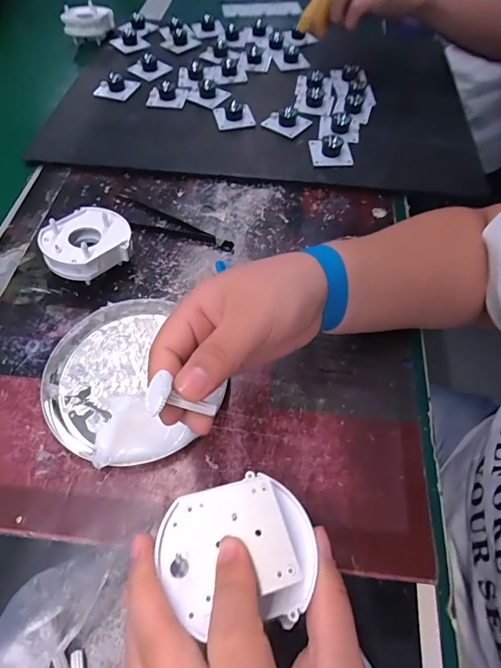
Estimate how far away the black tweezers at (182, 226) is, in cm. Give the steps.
Edges: (118, 197), (233, 249)
Actual size across the line of sight ≈ 11.9 cm
Size in pixels = sqrt((233 - 118)^2 + (249 - 197)^2) = 126 px
Focal length ≈ 410 px
Depth = focal length * actual size / size in pixels = 410 * 11.9 / 126 = 38.7 cm
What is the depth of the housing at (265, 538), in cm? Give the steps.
Edges: (205, 490), (205, 643)
Actual size across the line of sight ≈ 6.6 cm
Size in pixels = 643 - 490 = 153 px
Depth = focal length * actual size / size in pixels = 410 * 6.6 / 153 = 17.7 cm
